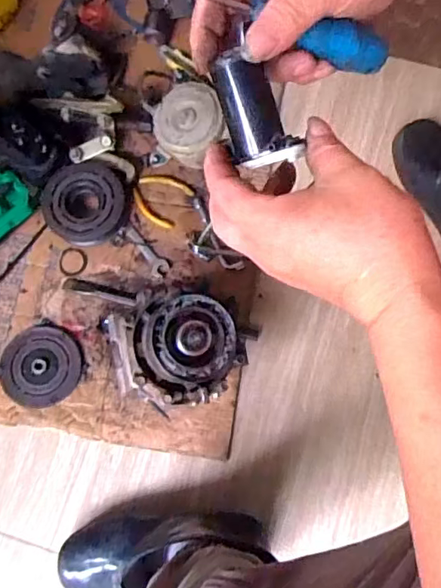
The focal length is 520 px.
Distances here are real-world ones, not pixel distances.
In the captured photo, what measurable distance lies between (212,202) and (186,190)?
1.494 feet

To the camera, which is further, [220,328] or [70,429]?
[70,429]

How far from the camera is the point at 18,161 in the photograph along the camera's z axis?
2.282ft

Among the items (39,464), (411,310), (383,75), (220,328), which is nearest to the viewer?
(411,310)

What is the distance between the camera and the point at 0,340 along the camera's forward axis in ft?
2.353

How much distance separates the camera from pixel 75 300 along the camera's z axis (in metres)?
0.726

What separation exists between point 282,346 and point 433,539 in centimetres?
48.8

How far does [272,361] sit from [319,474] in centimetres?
15.5

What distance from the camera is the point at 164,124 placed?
2.278 ft

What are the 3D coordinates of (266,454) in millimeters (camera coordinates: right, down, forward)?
(60, 208, 676)

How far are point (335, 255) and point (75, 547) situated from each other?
55.2 cm

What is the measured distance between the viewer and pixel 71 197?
0.713 m

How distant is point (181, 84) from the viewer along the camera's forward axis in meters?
0.691

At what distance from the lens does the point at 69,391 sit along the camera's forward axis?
69.9cm

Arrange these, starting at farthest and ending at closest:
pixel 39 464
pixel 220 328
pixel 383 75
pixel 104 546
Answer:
pixel 383 75, pixel 39 464, pixel 104 546, pixel 220 328

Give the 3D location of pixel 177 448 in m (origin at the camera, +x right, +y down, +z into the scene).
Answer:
(-0.055, 0.202, 0.682)

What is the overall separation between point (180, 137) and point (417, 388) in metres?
0.547

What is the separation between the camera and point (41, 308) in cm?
72.2

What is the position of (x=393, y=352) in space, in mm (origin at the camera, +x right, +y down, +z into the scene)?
(78, 27, 233)

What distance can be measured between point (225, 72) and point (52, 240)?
1.691 ft

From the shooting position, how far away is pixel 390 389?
0.235 m
